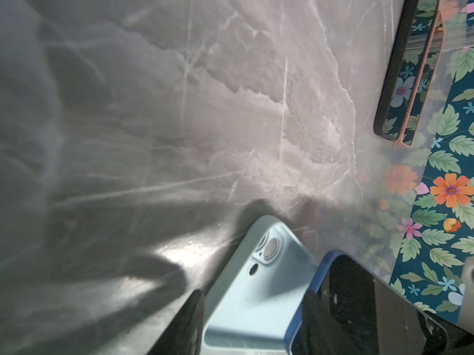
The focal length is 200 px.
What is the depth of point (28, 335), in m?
0.060
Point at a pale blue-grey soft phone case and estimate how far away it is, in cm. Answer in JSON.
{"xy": [255, 295], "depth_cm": 13.6}
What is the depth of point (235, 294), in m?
0.122
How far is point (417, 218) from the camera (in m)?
0.617
